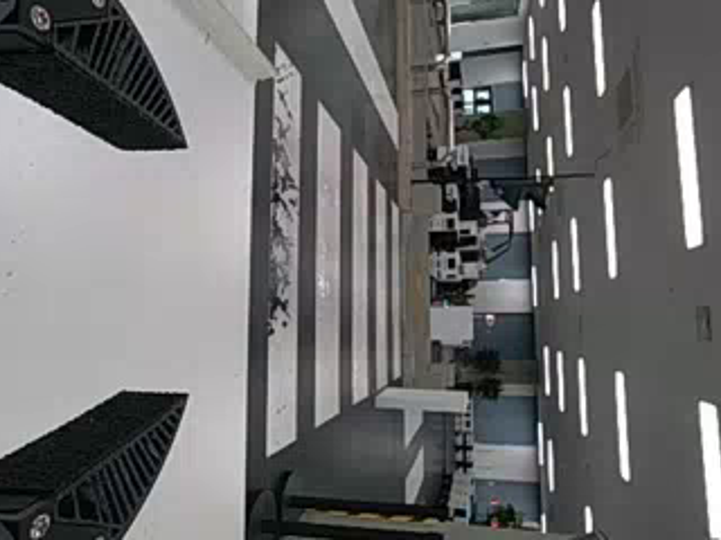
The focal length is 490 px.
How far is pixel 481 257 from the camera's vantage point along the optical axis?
32.692 feet

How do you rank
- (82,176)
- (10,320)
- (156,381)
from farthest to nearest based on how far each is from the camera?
(156,381)
(82,176)
(10,320)

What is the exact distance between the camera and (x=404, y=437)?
661.6 centimetres

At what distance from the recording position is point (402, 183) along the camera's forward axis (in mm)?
6663

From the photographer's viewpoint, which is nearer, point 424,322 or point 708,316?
point 708,316

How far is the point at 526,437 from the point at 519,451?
416mm

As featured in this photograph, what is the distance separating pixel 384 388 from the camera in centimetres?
535.3

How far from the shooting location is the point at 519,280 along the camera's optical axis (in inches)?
524.63

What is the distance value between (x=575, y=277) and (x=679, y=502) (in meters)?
4.684

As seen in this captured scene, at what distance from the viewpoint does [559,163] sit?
9.438m

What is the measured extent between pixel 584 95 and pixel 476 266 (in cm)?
382.5

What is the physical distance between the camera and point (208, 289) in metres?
0.630

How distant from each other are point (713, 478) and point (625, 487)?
253.1 cm

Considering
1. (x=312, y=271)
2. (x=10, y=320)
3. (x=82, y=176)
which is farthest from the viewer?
(x=312, y=271)

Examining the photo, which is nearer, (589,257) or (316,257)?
(316,257)

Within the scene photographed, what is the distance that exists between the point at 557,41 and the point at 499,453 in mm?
10277

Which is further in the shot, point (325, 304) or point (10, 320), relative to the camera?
point (325, 304)

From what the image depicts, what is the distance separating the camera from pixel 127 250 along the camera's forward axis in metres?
0.489

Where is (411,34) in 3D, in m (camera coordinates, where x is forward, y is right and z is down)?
(7.350, 0.763, -3.560)

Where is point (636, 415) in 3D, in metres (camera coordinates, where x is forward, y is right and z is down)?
(5.286, 2.990, 1.578)

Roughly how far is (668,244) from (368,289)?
2711 millimetres

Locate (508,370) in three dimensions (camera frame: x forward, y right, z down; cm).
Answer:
(1337.8, 402.5, 274.2)

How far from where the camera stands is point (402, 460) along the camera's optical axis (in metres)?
6.306
